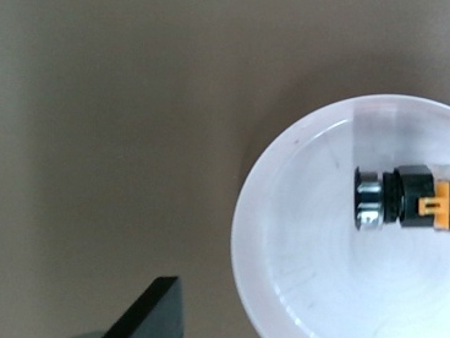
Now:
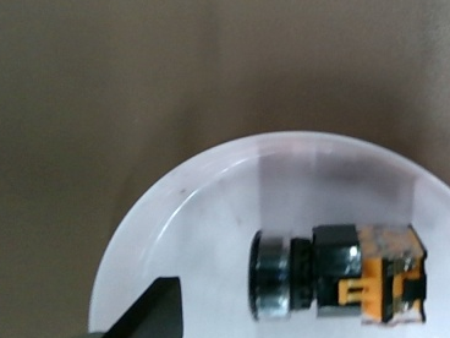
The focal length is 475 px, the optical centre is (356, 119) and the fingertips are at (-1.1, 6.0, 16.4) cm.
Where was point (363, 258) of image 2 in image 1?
[436, 182]
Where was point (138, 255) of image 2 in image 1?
[264, 190]
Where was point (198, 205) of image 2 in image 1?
[307, 153]
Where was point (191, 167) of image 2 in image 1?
[304, 123]
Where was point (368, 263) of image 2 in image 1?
[440, 186]
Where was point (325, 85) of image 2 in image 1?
[402, 61]
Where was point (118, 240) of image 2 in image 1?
[251, 178]
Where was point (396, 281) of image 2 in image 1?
out of view
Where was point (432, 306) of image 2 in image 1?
out of view
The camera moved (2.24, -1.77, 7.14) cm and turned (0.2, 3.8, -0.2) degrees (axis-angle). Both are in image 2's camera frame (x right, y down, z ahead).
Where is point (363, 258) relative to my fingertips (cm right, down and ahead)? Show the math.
In image 1: (436, 182)
Lens distortion: small
Without the rotation = (436, 182) rotated by (-0.2, -3.8, 0.2) degrees = (404, 183)
Disparity in y = 183 - 258 = -75 px
Pixels from centre = 183 - 119 = 64 px
Depth = (focal length * move down - pixels from centre * move ahead) / disparity = (475 * (-1.77) - 64 * 7.14) / (-75) = (-840.75 - 456.96) / (-75) = -1297.71 / (-75) = 17.3 cm
Right of the camera = (x - centre x) * depth / focal length = (363 - 356) * 17.3 / 475 = 0.3 cm
Down from the camera = (y - centre y) * depth / focal length = (258 - 119) * 17.3 / 475 = 5.1 cm
From the fingertips = (right, down, depth) - fingertips = (0.3, 5.1, 17.3) - (-1.1, 6.0, 16.4) = (1.4, -0.9, 0.9) cm
Would closing now pinch that exact spot? maybe
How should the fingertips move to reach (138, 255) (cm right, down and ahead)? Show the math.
In image 1: (264, 190)
Lens distortion: small
Without the rotation = (264, 190) rotated by (-0.2, -3.8, 0.2) degrees = (231, 192)
Disparity in x = 231 - 138 = 93 px
Pixels from centre = 231 - 356 = -125 px
Depth = (focal length * move right - pixels from centre * move ahead) / disparity = (475 * 2.24 - (-125) * 7.14) / 93 = (1064 - (-892.5)) / 93 = 1956.5 / 93 = 21.0 cm
Right of the camera = (x - centre x) * depth / focal length = (138 - 356) * 21.0 / 475 = -9.6 cm
Down from the camera = (y - centre y) * depth / focal length = (255 - 119) * 21.0 / 475 = 6.0 cm
From the fingertips = (right, down, depth) - fingertips = (-9.6, 6.0, 21.0) - (-1.1, 6.0, 16.4) = (-8.5, 0.0, 4.6) cm
Would closing now pinch that exact spot? no
